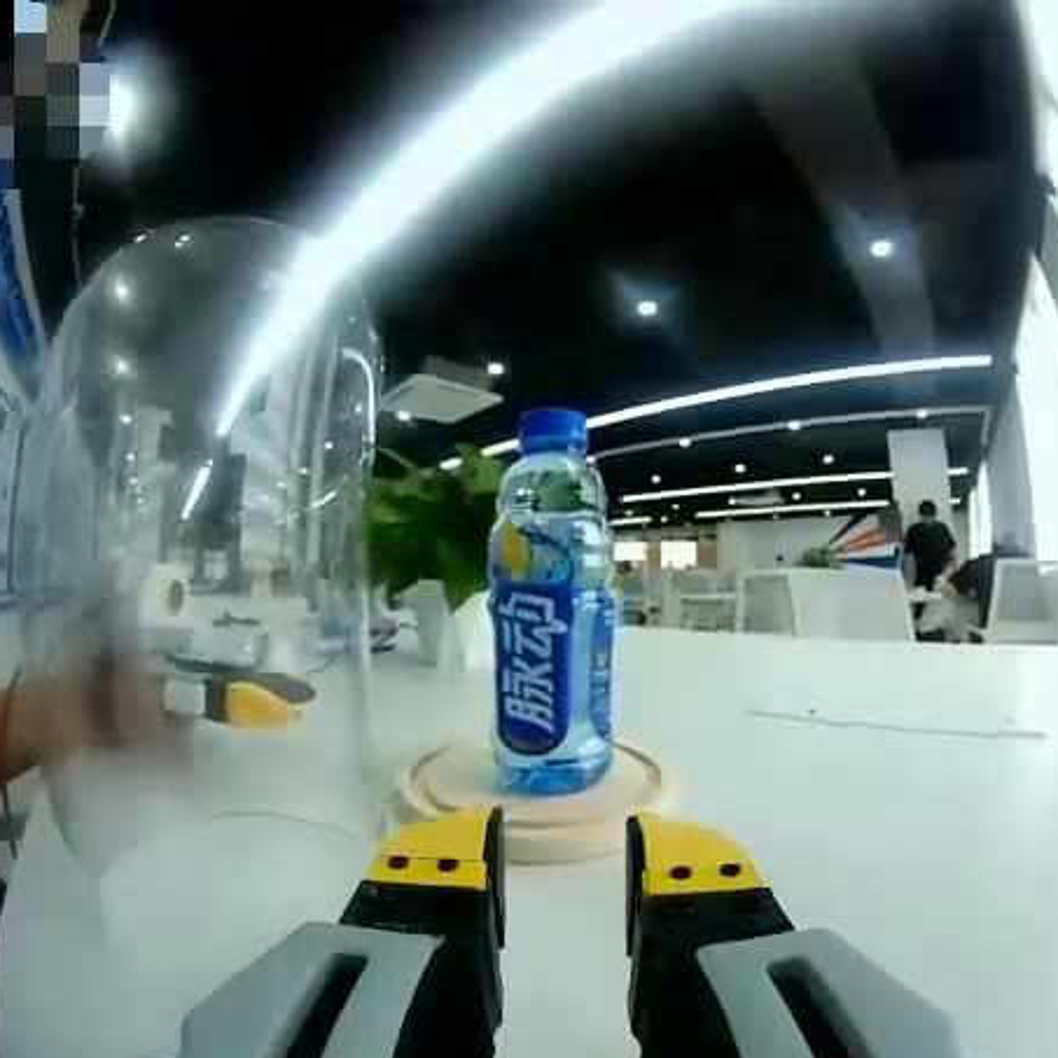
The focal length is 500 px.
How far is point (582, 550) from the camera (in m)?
0.247
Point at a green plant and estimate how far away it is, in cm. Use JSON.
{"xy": [433, 514], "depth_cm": 61.2}
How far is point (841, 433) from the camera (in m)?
4.288
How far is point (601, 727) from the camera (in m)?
0.257
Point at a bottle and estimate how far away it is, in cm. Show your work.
Pixel: (552, 536)
Edge pixels: (492, 603), (614, 599)
Apparent size = √((614 - 492)² + (603 - 599)²) = 122 px
Real size ≈ 6.3 cm
Depth = focal length × real size / apparent size = 500 × 6.3 / 122 = 25.8 cm
